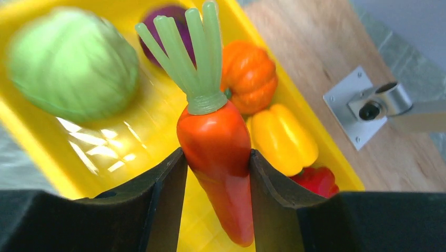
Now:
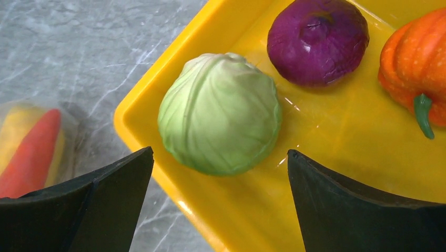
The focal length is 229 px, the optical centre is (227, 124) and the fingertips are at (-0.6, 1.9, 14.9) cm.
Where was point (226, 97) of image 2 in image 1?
[93, 47]
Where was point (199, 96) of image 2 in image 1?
[67, 39]
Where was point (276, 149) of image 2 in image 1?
[129, 107]
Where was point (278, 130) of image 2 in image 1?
[132, 90]
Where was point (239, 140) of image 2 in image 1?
[96, 84]
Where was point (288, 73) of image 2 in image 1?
[150, 53]
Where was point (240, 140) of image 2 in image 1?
[98, 84]
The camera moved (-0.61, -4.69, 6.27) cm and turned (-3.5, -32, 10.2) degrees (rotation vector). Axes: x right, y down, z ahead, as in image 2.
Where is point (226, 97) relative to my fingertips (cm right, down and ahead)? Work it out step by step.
Match in image 1: (93, 47)
Lens distortion: small
Corrected for the turn = (93, 47) rotated by (3.5, 32, -10.2) degrees = (221, 55)
Disparity in y = 55 - 97 = -42 px
Pixels from centre = 55 - 124 = -69 px
Depth = (focal length × move down - pixels from centre × move ahead) / disparity = (229 × (-4.69) - (-69) × 6.27) / (-42) = (-1074.01 - (-432.63)) / (-42) = -641.38 / (-42) = 15.3 cm
Right of the camera = (x - centre x) × depth / focal length = (226 - 227) × 15.3 / 229 = -0.1 cm
Down from the camera = (y - centre y) × depth / focal length = (97 - 124) × 15.3 / 229 = -1.8 cm
From the fingertips = (right, down, depth) - fingertips = (-0.1, -1.8, 15.3) - (-0.6, 1.9, 14.9) = (0.5, -3.7, 0.4) cm
Between the fingers? no
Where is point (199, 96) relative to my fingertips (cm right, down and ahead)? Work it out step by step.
Match in image 1: (67, 39)
Lens distortion: small
Corrected for the turn = (67, 39) rotated by (3.5, 32, -10.2) degrees = (203, 55)
Disparity in y = 55 - 96 = -41 px
Pixels from centre = 55 - 124 = -69 px
Depth = (focal length × move down - pixels from centre × move ahead) / disparity = (229 × (-4.69) - (-69) × 6.27) / (-41) = (-1074.01 - (-432.63)) / (-41) = -641.38 / (-41) = 15.6 cm
Right of the camera = (x - centre x) × depth / focal length = (199 - 227) × 15.6 / 229 = -1.9 cm
Down from the camera = (y - centre y) × depth / focal length = (96 - 124) × 15.6 / 229 = -1.9 cm
From the fingertips = (right, down, depth) - fingertips = (-1.9, -1.9, 15.6) - (-0.6, 1.9, 14.9) = (-1.3, -3.8, 0.7) cm
Between the fingers? no
